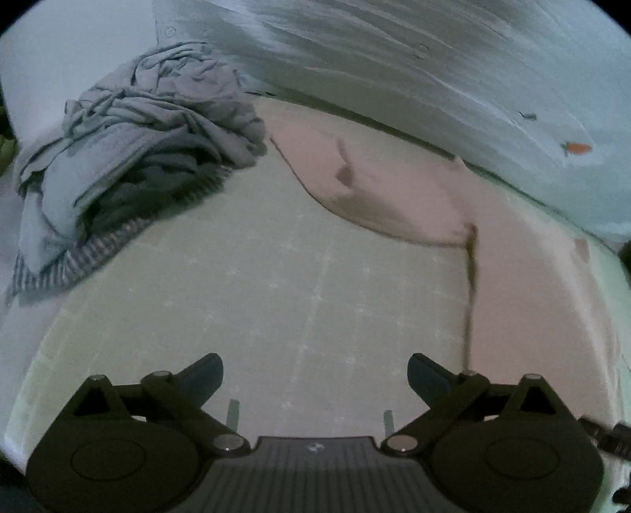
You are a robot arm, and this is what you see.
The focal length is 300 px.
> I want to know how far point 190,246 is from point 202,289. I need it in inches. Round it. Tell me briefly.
Straight line: 2 inches.
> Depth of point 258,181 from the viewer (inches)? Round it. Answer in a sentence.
The camera is 13 inches from point 258,181.
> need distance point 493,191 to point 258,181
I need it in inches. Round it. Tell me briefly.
approx 16 inches
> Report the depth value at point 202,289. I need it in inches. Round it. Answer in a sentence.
The depth is 9 inches.
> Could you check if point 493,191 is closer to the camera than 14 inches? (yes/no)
No
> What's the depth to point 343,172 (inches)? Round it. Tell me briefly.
15 inches.
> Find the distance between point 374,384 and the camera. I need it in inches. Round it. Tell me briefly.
8 inches, roughly.
